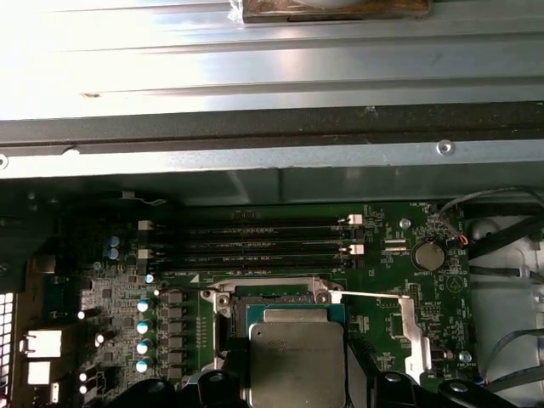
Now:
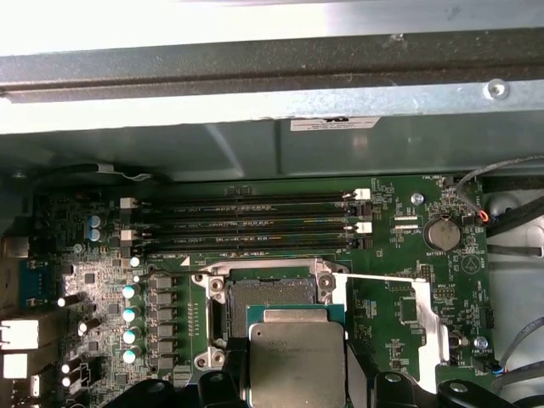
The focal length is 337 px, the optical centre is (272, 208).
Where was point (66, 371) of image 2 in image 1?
[84, 379]
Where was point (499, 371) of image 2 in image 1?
[480, 383]
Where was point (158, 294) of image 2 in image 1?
[169, 308]
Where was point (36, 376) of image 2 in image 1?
[56, 384]
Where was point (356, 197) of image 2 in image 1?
[350, 222]
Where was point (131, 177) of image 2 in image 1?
[149, 202]
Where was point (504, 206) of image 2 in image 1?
[485, 231]
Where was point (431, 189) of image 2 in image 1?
[417, 215]
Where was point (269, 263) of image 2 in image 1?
[270, 281]
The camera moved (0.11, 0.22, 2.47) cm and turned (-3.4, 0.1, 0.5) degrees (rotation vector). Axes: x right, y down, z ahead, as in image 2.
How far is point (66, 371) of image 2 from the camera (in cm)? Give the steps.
In image 1: (84, 379)
Lens distortion: small
With the camera's turn undone = (84, 379) rotated by (3.4, -0.1, -0.5) degrees = (90, 356)
Shift in x = 90 - 66 = 24 px
Pixels from centre = 90 - 272 = -182 px
Depth = (focal length · move right - pixels from centre · move ahead) / shift = (337 · 0.11 - (-182) · 2.47) / 24 = (37.07 - (-449.54)) / 24 = 486.61 / 24 = 20.3 cm
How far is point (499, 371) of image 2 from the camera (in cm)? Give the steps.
In image 1: (480, 383)
Lens distortion: small
With the camera's turn undone = (480, 383) rotated by (3.4, -0.1, -0.5) degrees = (475, 356)
Shift in x = 475 - 499 = -24 px
Pixels from centre = 475 - 272 = 203 px
Depth = (focal length · move right - pixels from centre · move ahead) / shift = (337 · 0.11 - 203 · 2.47) / (-24) = (37.07 - 501.41) / (-24) = -464.34 / (-24) = 19.3 cm
